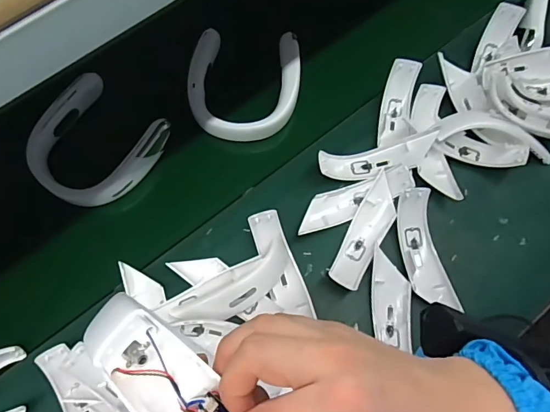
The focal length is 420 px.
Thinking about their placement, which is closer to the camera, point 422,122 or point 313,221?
point 313,221

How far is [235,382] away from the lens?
201 mm

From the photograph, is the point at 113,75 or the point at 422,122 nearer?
the point at 422,122

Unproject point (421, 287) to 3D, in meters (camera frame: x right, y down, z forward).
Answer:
(0.198, 0.112, 0.595)

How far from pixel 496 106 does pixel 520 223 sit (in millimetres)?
182

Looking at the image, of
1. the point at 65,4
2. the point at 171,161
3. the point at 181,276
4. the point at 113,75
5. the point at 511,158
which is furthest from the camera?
the point at 113,75

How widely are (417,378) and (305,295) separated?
1.235 feet

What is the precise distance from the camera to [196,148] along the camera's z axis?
0.745 meters

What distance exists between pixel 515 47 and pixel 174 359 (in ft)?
2.450

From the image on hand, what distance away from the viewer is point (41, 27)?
22.3 cm

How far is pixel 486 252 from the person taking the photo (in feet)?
2.079

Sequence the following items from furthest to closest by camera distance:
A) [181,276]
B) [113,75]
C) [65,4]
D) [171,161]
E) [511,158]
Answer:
[113,75] → [171,161] → [511,158] → [181,276] → [65,4]

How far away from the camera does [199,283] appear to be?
585mm

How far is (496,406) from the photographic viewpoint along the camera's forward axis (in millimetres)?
218

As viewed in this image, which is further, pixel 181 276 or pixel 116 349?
pixel 181 276

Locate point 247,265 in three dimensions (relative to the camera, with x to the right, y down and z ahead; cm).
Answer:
(-3.9, 8.2, 57.2)

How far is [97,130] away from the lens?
2.727ft

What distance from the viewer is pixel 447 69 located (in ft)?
2.284

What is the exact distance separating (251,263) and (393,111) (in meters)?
0.351

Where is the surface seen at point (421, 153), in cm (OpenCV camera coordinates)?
(21.9, -8.0, 65.6)

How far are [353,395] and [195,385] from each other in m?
0.094

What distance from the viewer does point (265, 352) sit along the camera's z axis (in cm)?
19.7

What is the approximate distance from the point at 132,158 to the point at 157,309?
0.769 ft
